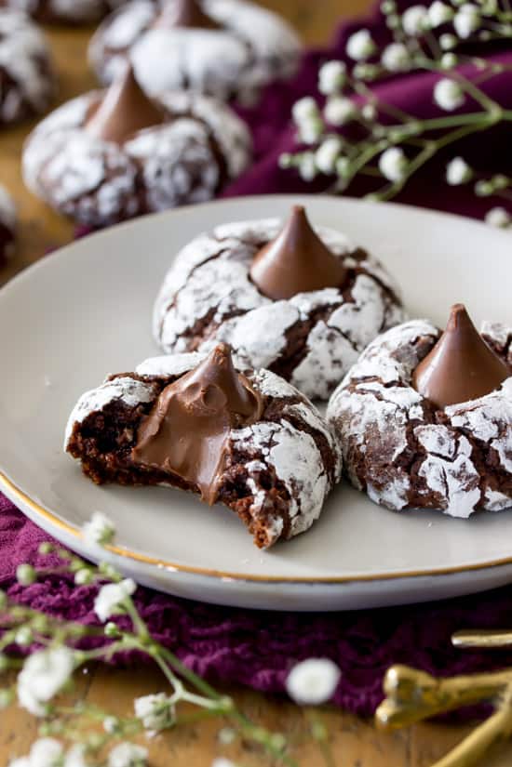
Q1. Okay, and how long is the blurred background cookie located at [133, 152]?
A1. 6 cm

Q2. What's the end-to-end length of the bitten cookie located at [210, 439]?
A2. 5 cm

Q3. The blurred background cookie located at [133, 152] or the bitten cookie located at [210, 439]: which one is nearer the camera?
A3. The bitten cookie

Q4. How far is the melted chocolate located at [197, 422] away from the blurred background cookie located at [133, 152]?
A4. 13 cm

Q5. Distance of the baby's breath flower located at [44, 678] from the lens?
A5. 20 cm

